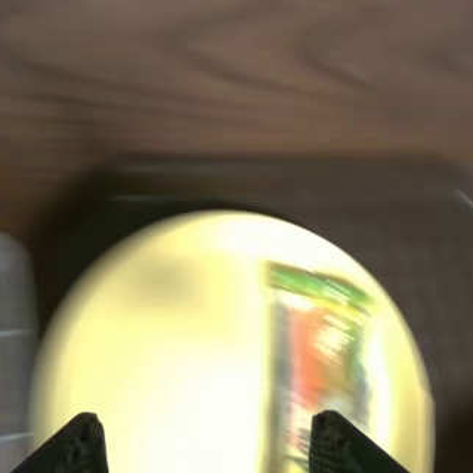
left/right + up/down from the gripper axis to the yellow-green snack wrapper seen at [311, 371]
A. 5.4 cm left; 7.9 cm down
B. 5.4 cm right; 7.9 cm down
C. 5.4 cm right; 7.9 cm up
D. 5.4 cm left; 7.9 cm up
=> B
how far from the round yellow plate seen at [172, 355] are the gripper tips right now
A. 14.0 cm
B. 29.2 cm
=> A
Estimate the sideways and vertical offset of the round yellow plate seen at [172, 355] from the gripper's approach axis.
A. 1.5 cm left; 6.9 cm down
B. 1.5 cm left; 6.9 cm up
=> A
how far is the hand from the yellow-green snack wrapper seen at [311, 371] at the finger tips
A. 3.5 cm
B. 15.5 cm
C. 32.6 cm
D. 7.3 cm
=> B
